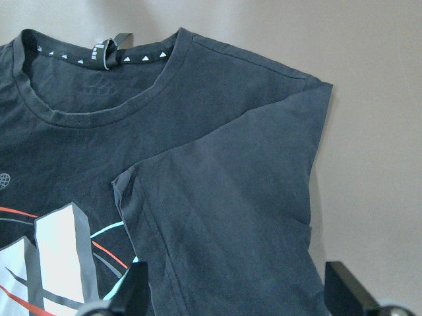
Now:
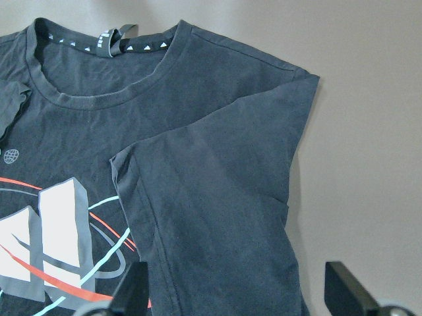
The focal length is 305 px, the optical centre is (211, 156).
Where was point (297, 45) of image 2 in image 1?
[306, 52]
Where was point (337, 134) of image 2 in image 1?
[356, 146]
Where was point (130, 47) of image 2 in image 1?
[127, 58]
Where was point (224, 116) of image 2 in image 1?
[234, 131]
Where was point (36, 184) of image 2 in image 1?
[31, 211]
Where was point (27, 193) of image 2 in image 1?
[21, 222]
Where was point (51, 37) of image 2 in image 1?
[39, 49]
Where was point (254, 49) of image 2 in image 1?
[260, 56]
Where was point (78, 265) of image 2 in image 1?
[82, 301]
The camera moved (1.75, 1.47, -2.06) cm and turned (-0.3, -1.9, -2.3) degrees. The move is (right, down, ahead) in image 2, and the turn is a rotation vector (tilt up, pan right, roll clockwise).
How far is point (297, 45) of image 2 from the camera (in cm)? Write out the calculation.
Match in image 1: (306, 52)
Lens distortion: small
With the camera's turn undone = (306, 52) rotated by (0.3, 1.9, 2.3) degrees = (322, 53)
Shift in x = 322 - 297 = 25 px
Pixels from centre = 322 - 211 = 111 px
Depth = (focal length × move right - pixels from centre × move ahead) / shift = (305 × 1.75 - 111 × (-2.06)) / 25 = (533.75 - (-228.66)) / 25 = 762.41 / 25 = 30.5 cm
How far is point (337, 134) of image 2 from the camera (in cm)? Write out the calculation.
Match in image 1: (356, 146)
Lens distortion: small
With the camera's turn undone = (356, 146) rotated by (0.3, 1.9, 2.3) degrees = (369, 150)
Shift in x = 369 - 337 = 32 px
Pixels from centre = 369 - 211 = 158 px
Depth = (focal length × move right - pixels from centre × move ahead) / shift = (305 × 1.75 - 158 × (-2.06)) / 32 = (533.75 - (-325.48)) / 32 = 859.23 / 32 = 26.9 cm
